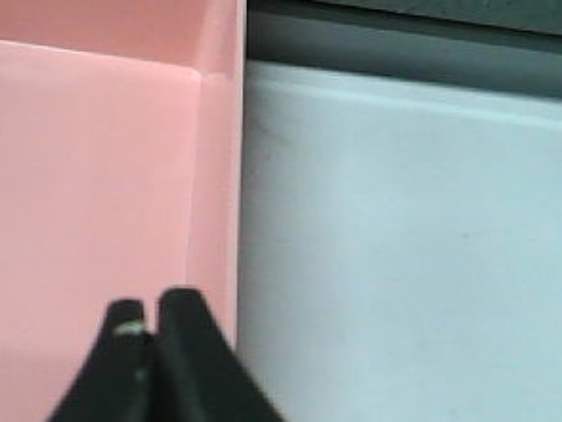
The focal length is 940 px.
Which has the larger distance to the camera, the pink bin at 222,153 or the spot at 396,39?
spot at 396,39
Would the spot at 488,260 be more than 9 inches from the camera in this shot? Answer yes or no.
Yes.
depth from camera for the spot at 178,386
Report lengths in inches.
3.7
